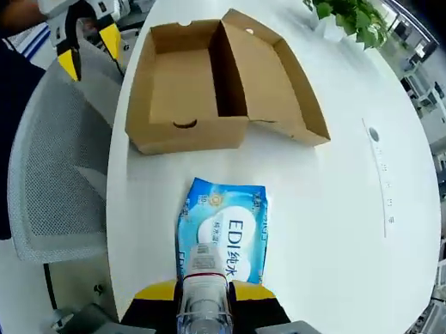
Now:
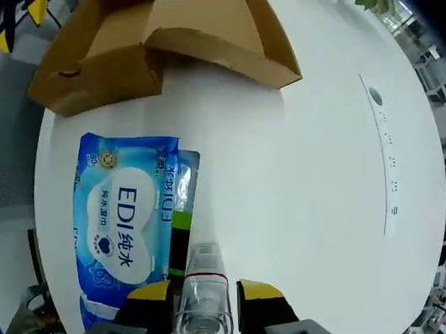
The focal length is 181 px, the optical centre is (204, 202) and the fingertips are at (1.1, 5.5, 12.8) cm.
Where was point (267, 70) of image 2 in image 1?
[313, 140]
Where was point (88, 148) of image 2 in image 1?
[199, 191]
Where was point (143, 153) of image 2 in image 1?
[243, 196]
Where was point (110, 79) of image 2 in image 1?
[211, 135]
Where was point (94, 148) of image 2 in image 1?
[205, 191]
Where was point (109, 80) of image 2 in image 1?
[210, 136]
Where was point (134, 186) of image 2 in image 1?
[241, 219]
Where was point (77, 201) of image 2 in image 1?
[183, 230]
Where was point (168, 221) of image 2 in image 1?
[264, 241]
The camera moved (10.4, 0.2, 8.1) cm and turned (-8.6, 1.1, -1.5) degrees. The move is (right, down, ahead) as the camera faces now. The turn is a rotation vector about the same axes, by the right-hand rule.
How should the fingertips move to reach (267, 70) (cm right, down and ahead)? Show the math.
Same point in image 1: (313, 140)
Lens distortion: too large to triangulate
Depth ≈ 13.4 cm
Right of the camera ≈ 6.1 cm
Down from the camera ≈ -12.9 cm
From the fingertips = (right, down, depth) − fingertips = (6.1, -12.9, 13.4) − (1.1, 5.5, 12.8) = (5.0, -18.4, 0.6) cm
Between the fingers? no
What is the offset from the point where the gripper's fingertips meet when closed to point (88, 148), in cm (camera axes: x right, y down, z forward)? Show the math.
Same point in image 1: (199, 191)
Lens distortion: too large to triangulate
Depth ≈ 14.5 cm
Right of the camera ≈ -11.4 cm
Down from the camera ≈ -5.3 cm
From the fingertips = (right, down, depth) − fingertips = (-11.4, -5.3, 14.5) − (1.1, 5.5, 12.8) = (-12.5, -10.8, 1.7) cm
Between the fingers? no
